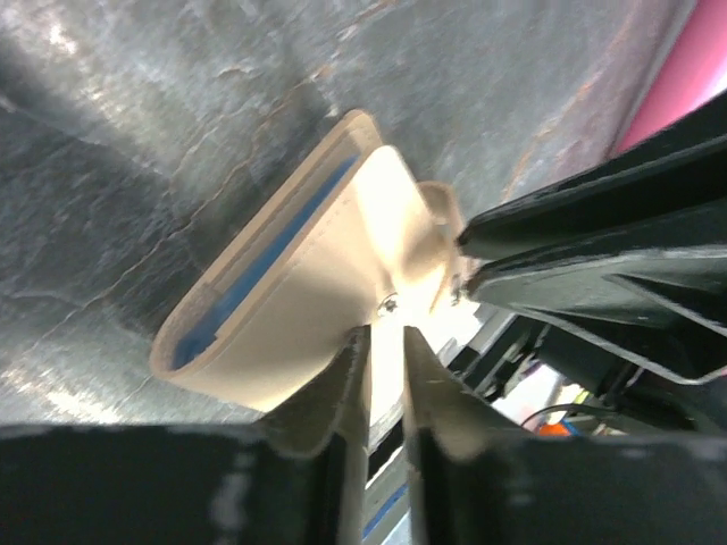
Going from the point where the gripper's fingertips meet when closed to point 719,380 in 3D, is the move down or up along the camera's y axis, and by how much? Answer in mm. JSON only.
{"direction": "down", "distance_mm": 46}

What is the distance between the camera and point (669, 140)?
123 millimetres

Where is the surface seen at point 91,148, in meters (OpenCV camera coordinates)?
(-0.046, -0.021, 0.086)

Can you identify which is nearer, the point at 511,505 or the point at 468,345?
the point at 511,505

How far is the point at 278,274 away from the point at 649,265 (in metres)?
0.09

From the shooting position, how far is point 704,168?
0.386 feet

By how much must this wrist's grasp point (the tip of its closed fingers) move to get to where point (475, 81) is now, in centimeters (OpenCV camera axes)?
(2.9, -8.1, 0.9)

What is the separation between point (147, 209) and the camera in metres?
0.10

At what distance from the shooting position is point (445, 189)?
157 mm

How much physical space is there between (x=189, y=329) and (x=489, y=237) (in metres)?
0.08

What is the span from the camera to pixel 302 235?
11.1cm

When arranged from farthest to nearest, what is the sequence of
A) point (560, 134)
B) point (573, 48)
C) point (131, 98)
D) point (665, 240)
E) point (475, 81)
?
point (560, 134), point (573, 48), point (475, 81), point (665, 240), point (131, 98)

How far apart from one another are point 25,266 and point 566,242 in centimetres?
11.7

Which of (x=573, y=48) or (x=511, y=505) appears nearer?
(x=511, y=505)

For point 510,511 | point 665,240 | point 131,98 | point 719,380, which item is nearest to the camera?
point 510,511

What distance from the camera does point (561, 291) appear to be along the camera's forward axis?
13.0 centimetres

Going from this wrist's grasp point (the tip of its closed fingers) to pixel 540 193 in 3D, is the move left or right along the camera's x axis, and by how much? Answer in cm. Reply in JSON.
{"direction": "right", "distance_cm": 4.2}

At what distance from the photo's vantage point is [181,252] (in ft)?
0.36

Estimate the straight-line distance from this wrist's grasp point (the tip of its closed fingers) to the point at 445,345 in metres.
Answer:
0.13

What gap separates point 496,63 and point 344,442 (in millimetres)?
139

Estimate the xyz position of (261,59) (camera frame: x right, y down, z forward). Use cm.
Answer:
(-2.0, -4.3, 10.0)

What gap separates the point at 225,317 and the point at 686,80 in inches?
12.20

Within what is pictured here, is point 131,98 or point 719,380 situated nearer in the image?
point 131,98

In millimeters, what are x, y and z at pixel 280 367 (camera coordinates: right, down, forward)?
(-21, 24, 127)

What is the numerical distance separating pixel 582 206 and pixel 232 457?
0.395 feet

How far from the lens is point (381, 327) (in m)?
0.15

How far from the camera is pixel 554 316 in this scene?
0.14m
